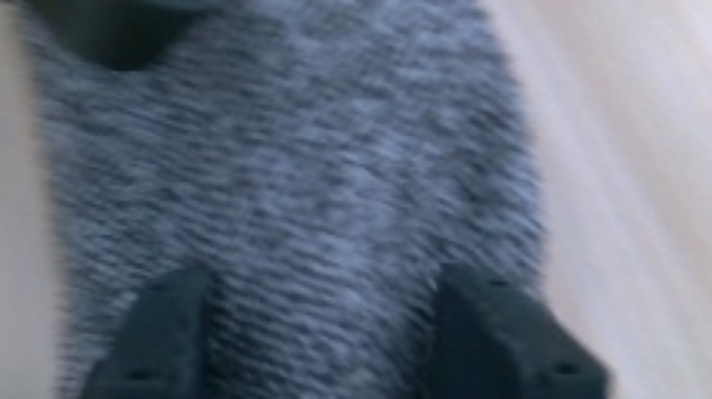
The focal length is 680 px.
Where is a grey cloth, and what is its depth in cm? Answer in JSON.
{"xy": [301, 159], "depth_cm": 9.9}
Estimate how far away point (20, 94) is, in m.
0.155
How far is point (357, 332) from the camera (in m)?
0.094
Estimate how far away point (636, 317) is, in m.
0.136
